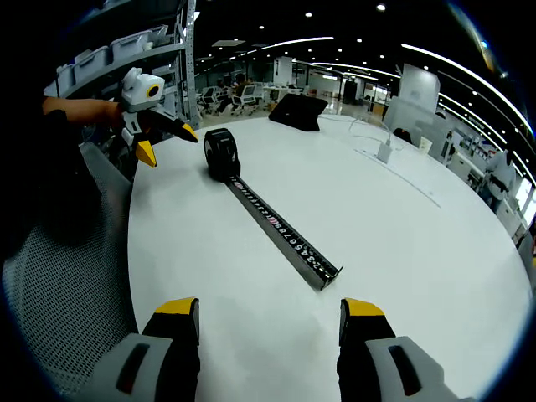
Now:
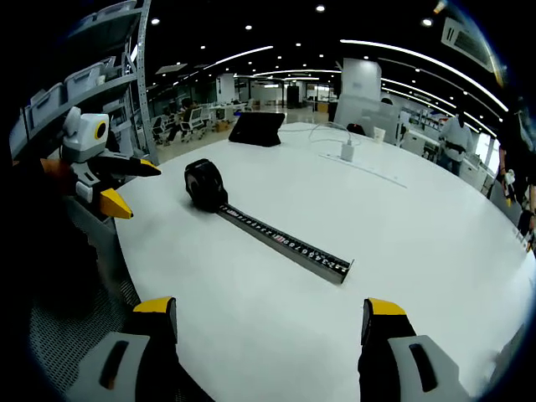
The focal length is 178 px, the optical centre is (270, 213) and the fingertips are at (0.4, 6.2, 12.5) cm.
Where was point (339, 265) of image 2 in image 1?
[325, 268]
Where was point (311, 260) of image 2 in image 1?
[296, 253]
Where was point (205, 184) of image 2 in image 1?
[219, 153]
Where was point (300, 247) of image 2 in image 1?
[290, 235]
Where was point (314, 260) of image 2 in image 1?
[299, 255]
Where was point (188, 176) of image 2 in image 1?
[205, 142]
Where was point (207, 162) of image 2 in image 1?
[225, 132]
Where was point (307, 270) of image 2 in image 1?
[290, 263]
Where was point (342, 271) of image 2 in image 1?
[326, 277]
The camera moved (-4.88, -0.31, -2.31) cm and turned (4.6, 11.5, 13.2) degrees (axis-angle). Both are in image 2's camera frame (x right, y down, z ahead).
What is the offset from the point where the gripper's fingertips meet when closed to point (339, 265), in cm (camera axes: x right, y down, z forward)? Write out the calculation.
Match in image 1: (325, 268)
Lens distortion: too large to triangulate
Depth ≈ 19.9 cm
Right of the camera ≈ 8.5 cm
Down from the camera ≈ 6.3 cm
Offset = (right, down, depth) − fingertips = (8.5, 6.3, 19.9) − (0.4, 6.2, 12.5) = (8.1, 0.1, 7.4) cm
If I closed now, would that point be between the fingertips? no
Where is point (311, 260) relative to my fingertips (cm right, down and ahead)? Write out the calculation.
Match in image 1: (296, 253)
Lens distortion: small
Corrected for the turn = (296, 253) rotated by (-4.6, -11.5, -13.2) degrees = (271, 265)
Disparity in x = 271 − 311 = -40 px
Pixels from centre = 271 − 270 = 1 px
Depth = (focal length × move right − pixels from centre × move ahead) / disparity = (178 × (-4.88) − 1 × (-2.31)) / (-40) = (-868.64 − (-2.31)) / (-40) = -866.33 / (-40) = 21.7 cm
Right of the camera ≈ 5.2 cm
Down from the camera ≈ 6.0 cm
Offset = (right, down, depth) − fingertips = (5.2, 6.0, 21.7) − (0.4, 6.2, 12.5) = (4.8, -0.2, 9.2) cm
If I closed now, would that point be between the fingertips? no
